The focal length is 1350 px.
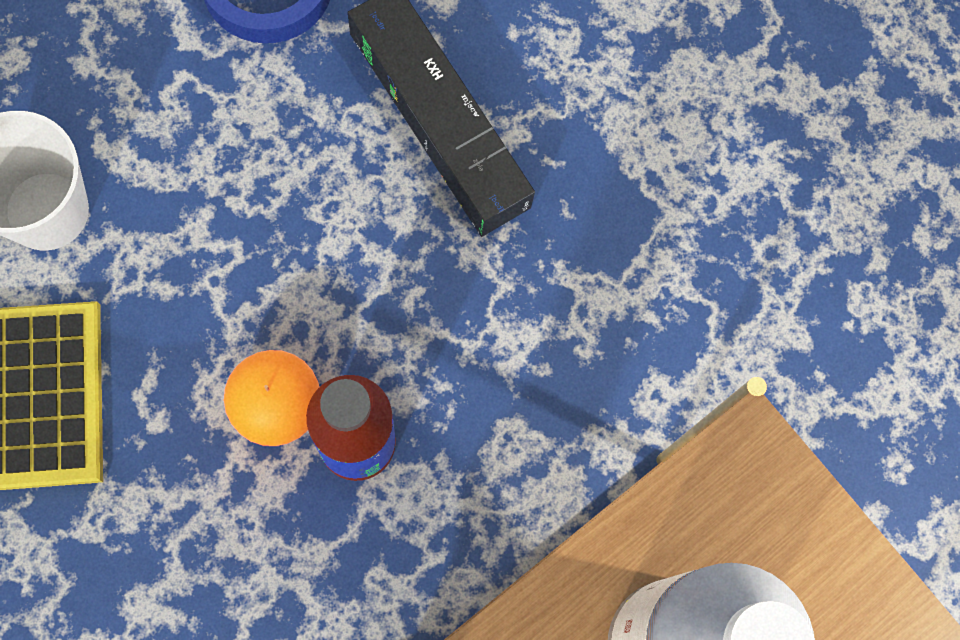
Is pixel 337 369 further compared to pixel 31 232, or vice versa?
pixel 337 369

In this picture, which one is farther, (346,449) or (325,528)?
(325,528)

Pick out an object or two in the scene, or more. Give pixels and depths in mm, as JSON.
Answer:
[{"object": "box", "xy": [441, 112], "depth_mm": 991}, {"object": "cup", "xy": [39, 183], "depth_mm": 1003}]

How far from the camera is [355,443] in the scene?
0.844 meters

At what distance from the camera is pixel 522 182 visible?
3.218ft

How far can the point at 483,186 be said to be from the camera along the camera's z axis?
0.979 metres

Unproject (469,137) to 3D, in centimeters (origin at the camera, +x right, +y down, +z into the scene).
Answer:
(-0.8, -13.3, 98.7)

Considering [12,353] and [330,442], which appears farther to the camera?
[12,353]

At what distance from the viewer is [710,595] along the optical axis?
0.522m

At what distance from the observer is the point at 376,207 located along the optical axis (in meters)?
1.014

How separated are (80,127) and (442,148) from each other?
277 mm

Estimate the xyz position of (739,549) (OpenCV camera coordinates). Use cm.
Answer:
(13.2, 11.6, 68.4)

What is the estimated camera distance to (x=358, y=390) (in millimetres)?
819

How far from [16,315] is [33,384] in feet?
0.176

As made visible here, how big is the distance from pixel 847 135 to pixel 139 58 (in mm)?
548

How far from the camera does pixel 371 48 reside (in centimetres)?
100.2

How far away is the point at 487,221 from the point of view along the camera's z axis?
3.213ft

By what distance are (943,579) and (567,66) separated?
47.1 centimetres
